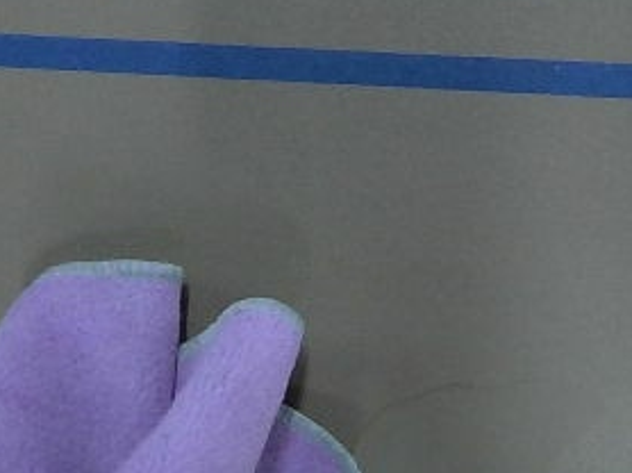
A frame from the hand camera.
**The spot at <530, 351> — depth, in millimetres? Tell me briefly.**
Along the camera's viewing axis, the spot at <530, 351> is 307 mm out.

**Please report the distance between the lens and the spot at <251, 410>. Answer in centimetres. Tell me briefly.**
Along the camera's viewing axis, the spot at <251, 410> is 27.9 cm out.

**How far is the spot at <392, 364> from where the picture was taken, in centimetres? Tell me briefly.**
The spot at <392, 364> has a depth from the camera of 31.6 cm.

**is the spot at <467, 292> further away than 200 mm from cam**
Yes

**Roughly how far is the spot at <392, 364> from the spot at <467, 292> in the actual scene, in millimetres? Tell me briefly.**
Measured in 3D, the distance from the spot at <392, 364> to the spot at <467, 292> is 32 mm.

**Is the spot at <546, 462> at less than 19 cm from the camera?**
No

